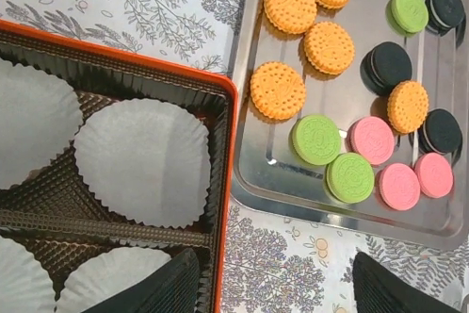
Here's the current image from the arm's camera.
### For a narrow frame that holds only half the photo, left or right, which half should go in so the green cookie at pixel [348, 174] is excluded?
Left

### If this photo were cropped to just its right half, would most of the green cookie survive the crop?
Yes

